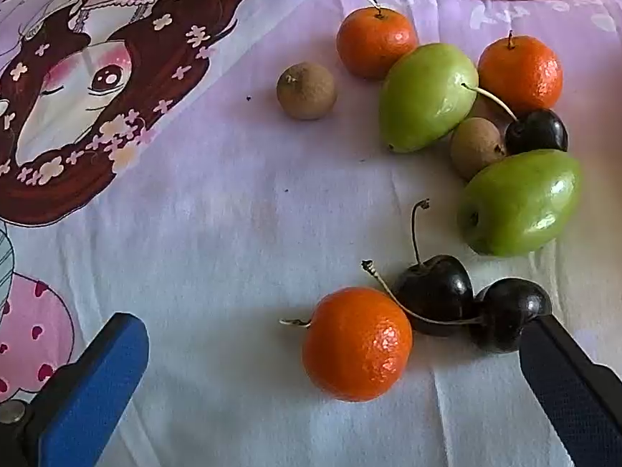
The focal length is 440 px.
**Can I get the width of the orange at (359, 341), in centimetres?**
3.2 centimetres

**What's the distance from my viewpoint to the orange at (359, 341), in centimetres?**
12.4 centimetres

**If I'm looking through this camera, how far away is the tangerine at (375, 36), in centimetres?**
19.1 centimetres

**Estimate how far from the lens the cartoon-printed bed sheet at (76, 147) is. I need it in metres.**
0.207 metres

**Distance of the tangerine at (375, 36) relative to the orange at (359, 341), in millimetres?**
134 millimetres

